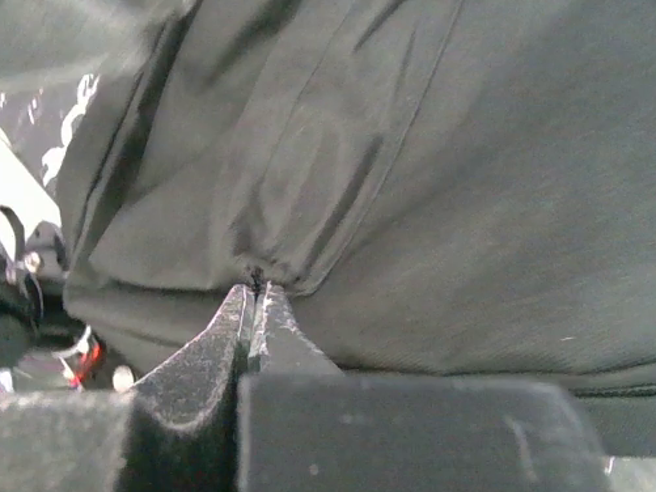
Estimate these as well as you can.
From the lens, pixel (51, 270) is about 47.0 centimeters away.
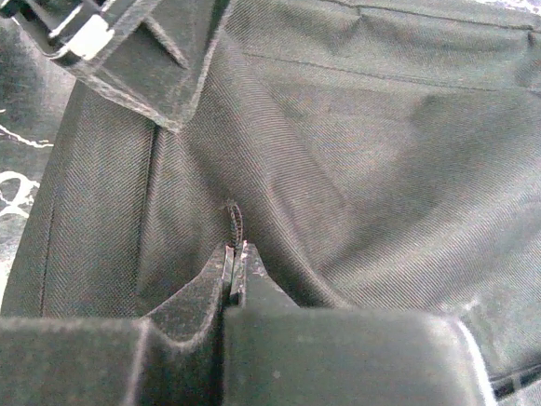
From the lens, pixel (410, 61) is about 22.7 centimeters away.
